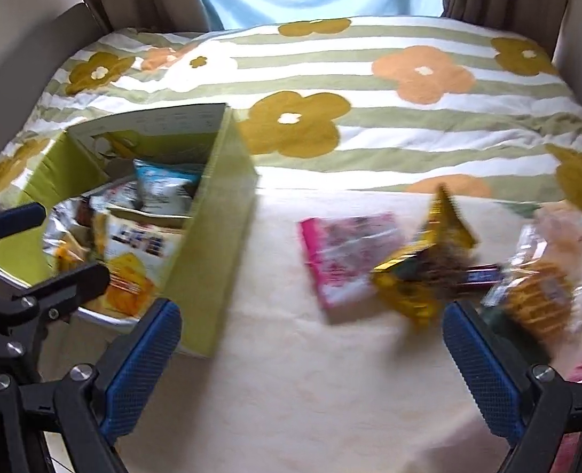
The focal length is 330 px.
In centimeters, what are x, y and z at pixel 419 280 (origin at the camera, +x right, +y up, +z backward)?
(11.3, -4.0, -27.1)

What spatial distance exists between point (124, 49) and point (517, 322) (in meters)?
1.535

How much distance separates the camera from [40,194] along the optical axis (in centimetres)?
37.4

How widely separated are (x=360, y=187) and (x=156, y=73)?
3.011 feet

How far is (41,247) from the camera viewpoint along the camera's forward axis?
37.0 centimetres

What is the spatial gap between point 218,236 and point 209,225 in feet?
0.076

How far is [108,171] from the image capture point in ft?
1.548

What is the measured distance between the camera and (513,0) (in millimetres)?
782

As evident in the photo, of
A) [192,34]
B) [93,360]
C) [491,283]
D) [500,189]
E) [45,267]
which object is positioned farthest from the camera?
[192,34]

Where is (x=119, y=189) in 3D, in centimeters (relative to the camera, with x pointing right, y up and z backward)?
(-22.7, 5.8, -38.8)

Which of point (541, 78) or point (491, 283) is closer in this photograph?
point (491, 283)

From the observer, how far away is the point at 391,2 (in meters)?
1.097

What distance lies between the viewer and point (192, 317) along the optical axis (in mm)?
276

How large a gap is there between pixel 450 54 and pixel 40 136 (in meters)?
1.368

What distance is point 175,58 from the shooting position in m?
1.072

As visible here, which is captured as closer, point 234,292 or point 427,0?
point 234,292

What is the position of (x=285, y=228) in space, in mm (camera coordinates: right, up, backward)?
(-7, 9, -381)

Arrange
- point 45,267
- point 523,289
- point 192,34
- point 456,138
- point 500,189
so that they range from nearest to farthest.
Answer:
point 523,289 → point 45,267 → point 500,189 → point 456,138 → point 192,34

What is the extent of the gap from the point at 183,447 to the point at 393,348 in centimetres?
23.4

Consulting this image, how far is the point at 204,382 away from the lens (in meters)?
0.304

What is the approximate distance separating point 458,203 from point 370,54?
693mm

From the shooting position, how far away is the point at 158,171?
0.360 m
